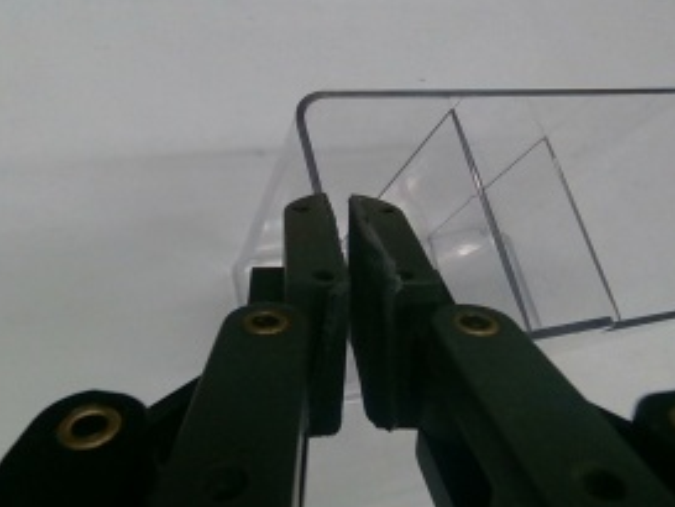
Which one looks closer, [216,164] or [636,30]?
[216,164]

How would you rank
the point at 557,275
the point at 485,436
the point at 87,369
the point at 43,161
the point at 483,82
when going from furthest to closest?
the point at 483,82
the point at 557,275
the point at 43,161
the point at 87,369
the point at 485,436

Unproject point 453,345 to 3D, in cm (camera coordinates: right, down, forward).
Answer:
(1.5, 1.2, 7.3)

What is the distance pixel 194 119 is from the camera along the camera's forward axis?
0.221 metres

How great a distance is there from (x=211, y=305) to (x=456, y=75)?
0.170m

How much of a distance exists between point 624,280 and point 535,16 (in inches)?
6.19

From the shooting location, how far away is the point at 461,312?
8.0cm

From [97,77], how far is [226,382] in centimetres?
19.6

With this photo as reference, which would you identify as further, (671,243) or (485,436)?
(671,243)

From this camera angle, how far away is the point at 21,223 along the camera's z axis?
18.5cm

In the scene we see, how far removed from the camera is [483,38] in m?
0.288

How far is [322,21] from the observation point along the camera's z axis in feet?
0.844

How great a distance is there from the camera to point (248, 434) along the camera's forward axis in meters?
0.056

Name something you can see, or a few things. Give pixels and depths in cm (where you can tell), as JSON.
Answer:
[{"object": "box", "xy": [520, 213], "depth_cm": 25.1}, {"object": "thin clear wall", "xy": [416, 152]}]

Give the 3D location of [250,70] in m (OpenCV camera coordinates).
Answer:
(-0.039, -0.082, 0.236)

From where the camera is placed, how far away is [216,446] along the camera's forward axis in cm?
5.4

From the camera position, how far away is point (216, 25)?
0.238 meters

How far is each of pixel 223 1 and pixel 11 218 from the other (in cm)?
13.8
